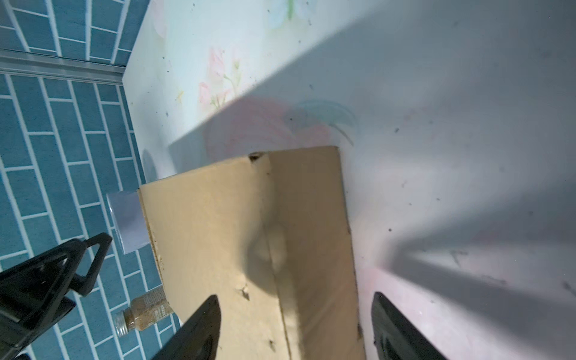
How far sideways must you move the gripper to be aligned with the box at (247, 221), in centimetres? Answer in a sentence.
I need to move sideways to line up with the box at (247, 221), and the move is 2.0 cm to the left.
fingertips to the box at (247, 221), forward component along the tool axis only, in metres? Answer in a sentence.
The along-axis distance from the fingertips to the box at (247, 221) works out to 0.014 m.
